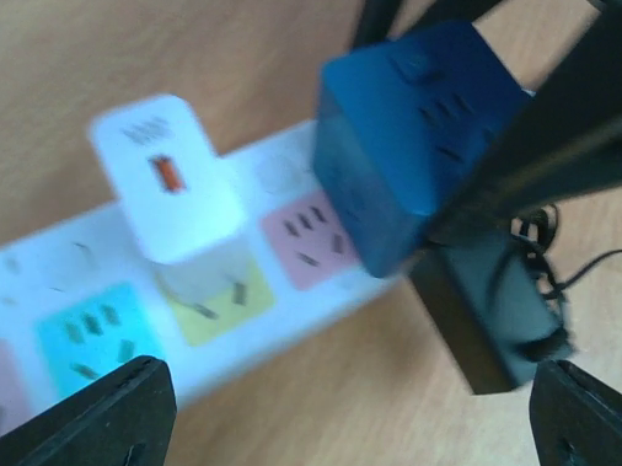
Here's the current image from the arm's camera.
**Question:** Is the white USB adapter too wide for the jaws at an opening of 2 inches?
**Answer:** no

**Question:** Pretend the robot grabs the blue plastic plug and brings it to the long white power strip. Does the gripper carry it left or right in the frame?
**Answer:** left

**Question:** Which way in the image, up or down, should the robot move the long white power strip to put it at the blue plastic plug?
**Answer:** up

